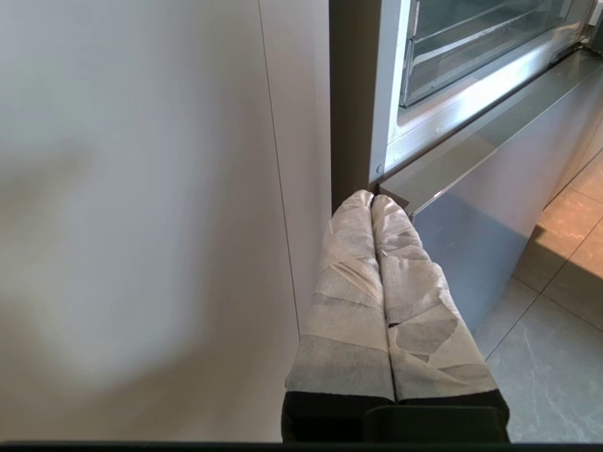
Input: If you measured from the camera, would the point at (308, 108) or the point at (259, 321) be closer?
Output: The point at (308, 108).
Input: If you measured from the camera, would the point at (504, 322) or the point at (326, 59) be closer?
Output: The point at (326, 59).
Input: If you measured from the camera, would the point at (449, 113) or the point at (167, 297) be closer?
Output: The point at (167, 297).
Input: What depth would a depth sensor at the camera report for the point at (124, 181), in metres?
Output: 0.275 m.
